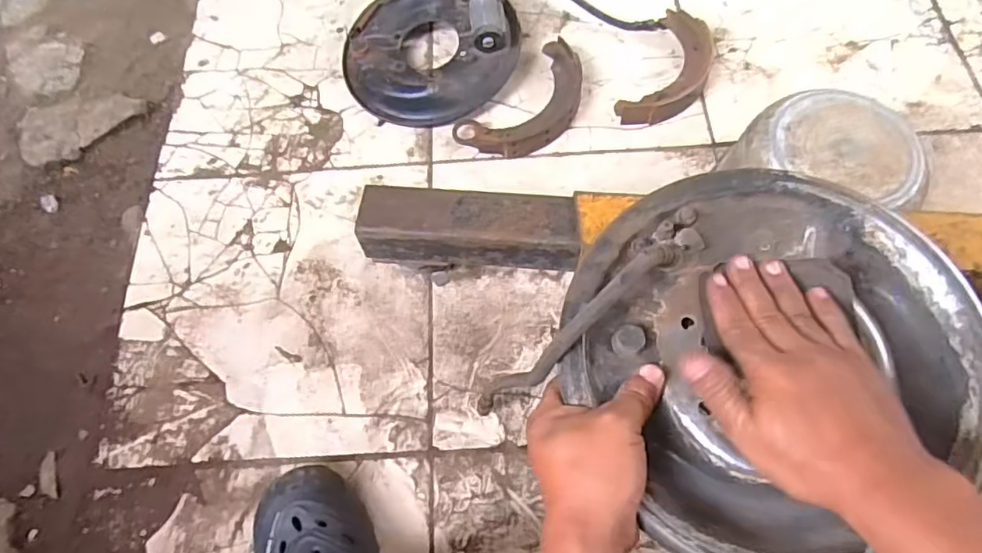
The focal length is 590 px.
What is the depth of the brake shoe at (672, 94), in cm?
87.1
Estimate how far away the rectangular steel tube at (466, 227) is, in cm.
64.0
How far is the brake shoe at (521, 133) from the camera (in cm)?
86.4
